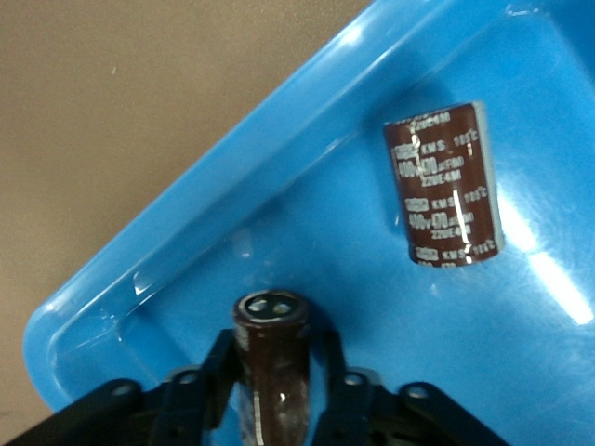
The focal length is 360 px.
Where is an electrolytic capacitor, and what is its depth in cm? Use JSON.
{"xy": [270, 318], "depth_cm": 13.3}
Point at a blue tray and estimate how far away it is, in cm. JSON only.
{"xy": [288, 206], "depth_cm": 14.0}
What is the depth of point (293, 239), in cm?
14.4
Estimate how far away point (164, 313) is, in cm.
16.5
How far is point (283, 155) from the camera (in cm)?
11.4
